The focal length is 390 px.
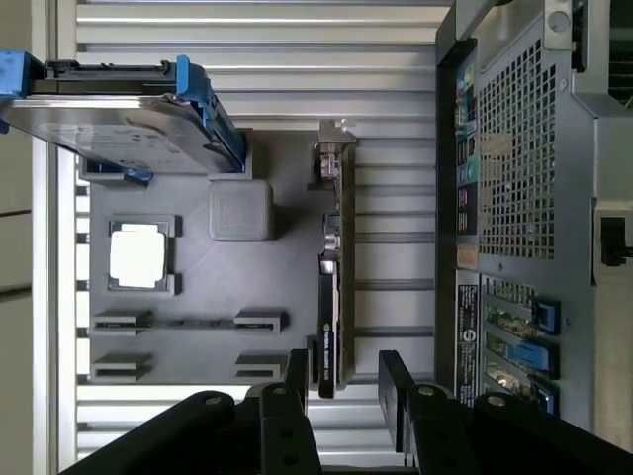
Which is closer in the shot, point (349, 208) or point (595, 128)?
point (595, 128)

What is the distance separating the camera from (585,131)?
6.28 inches

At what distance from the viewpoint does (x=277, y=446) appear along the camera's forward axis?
3.22 inches

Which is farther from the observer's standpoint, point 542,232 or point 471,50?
point 471,50

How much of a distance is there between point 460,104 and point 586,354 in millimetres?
199

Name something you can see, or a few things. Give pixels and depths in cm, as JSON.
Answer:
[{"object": "tray", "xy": [258, 287], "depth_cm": 31.9}, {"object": "CPU chip", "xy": [136, 255], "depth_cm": 30.2}, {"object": "gpu", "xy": [333, 287], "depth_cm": 24.5}, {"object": "grey block", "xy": [239, 210], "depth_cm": 18.0}, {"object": "hard drive", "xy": [110, 119], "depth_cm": 18.6}]

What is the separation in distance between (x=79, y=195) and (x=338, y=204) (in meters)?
0.23

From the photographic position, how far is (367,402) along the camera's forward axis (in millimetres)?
327

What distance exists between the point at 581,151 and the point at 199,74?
0.540ft

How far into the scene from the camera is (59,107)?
0.17 metres

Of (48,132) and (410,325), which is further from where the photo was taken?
(410,325)

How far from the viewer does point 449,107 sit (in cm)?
30.1

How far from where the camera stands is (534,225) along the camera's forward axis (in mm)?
197

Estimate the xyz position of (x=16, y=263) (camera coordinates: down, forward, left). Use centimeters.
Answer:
(6.3, 110.4, 85.9)

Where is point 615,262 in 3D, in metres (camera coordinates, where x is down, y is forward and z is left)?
(0.008, 0.155, -0.120)

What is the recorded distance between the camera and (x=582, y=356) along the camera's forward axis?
0.16 metres

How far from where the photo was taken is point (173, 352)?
1.045ft

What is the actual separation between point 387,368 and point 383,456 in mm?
233
